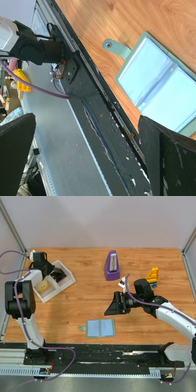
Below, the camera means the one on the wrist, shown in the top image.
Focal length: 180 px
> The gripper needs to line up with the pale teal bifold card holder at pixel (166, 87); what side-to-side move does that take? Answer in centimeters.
11.0 centimeters to the right.
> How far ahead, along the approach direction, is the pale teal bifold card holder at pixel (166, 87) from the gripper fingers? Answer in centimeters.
8.7 centimeters ahead.
